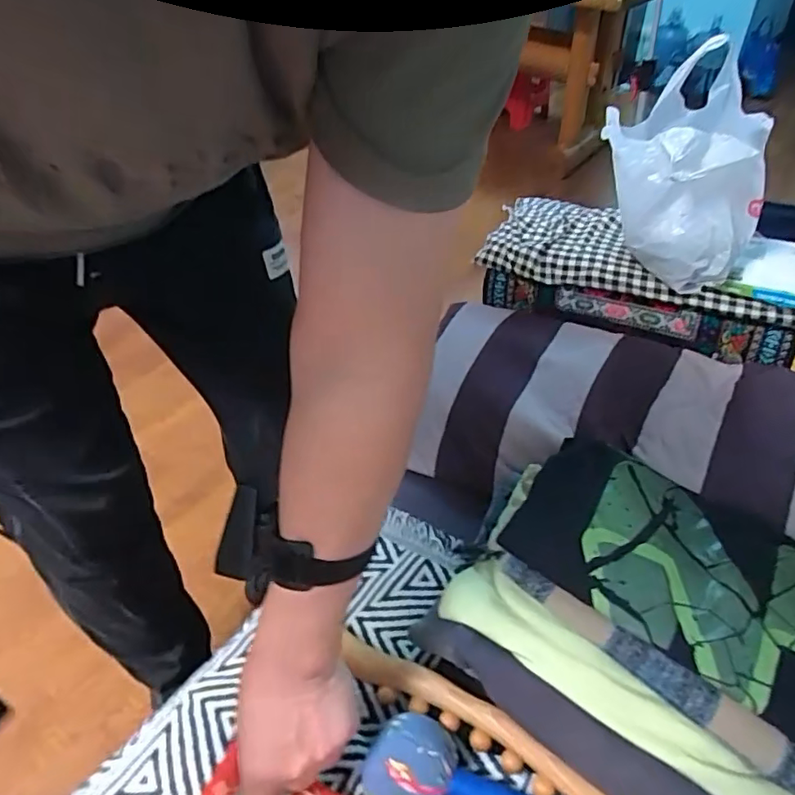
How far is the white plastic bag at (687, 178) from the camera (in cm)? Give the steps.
Opposite edges: (715, 35), (713, 285)
Actual span ~ 31.0 cm
Span in the image = sqrt((715 - 713)**2 + (285 - 35)**2) = 250 px
Focal length ~ 560 px
Depth = focal length * actual span / span in the image = 560 * 31.0 / 250 = 69.4 cm
